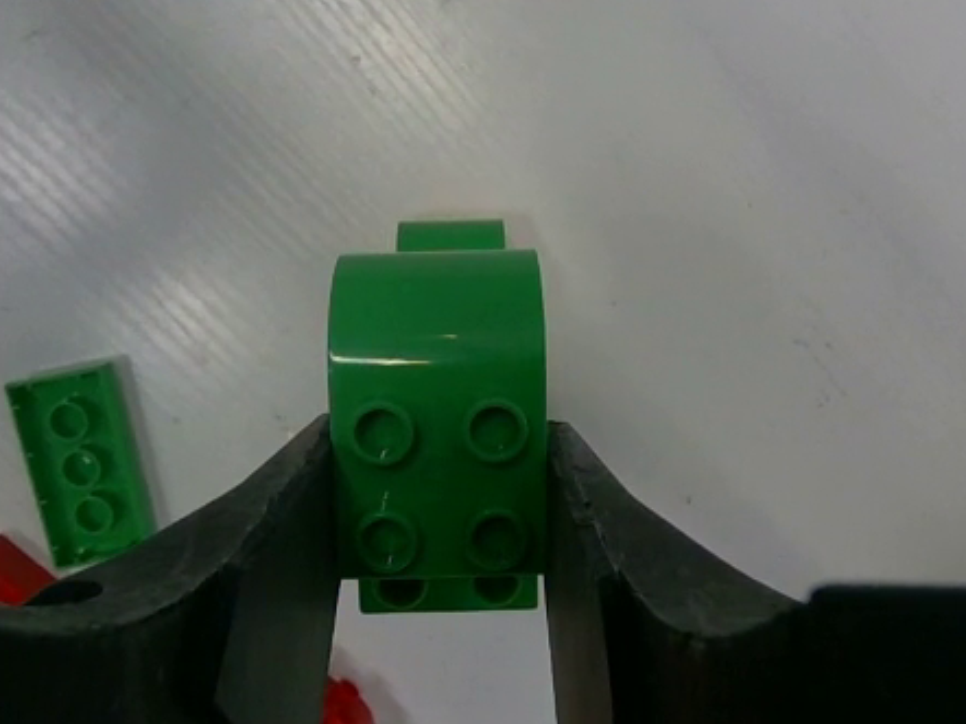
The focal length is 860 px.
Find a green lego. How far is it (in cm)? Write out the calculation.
Pixel: (68, 412)
Edges: (32, 477), (135, 448)
Size in the image = sqrt((135 - 32)^2 + (477 - 448)^2) = 107 px
Real size: about 3.4 cm
Depth = focal length * real size / size in the image = 860 * 3.4 / 107 = 27.3 cm
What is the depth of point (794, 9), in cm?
27.2
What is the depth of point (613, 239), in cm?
28.1
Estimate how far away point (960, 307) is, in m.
0.291
